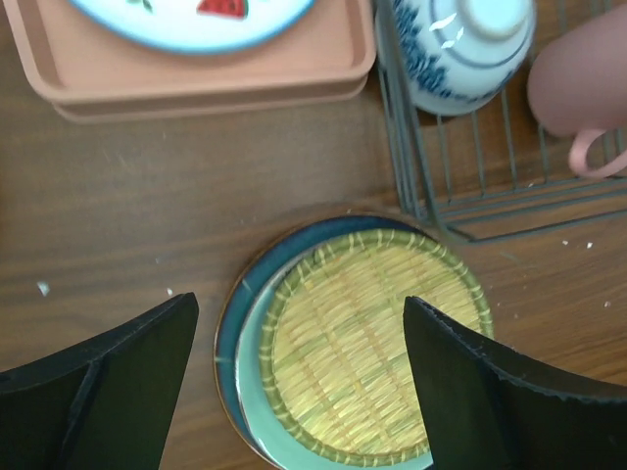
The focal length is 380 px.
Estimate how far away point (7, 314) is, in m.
0.272
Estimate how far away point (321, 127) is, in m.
0.302
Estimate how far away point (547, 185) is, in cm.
34.5
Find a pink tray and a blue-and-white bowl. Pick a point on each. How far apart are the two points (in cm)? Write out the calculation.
Pink tray: pixel (99, 77), depth ≈ 25.3 cm
Blue-and-white bowl: pixel (462, 46), depth ≈ 24.2 cm
Difference across the image ≈ 24.0 cm
Depth difference = 25.3 − 24.2 = 1.1 cm
Total distance = √(difference across the image² + depth difference²) = √(24.0² + 1.1²) = 24.0 cm
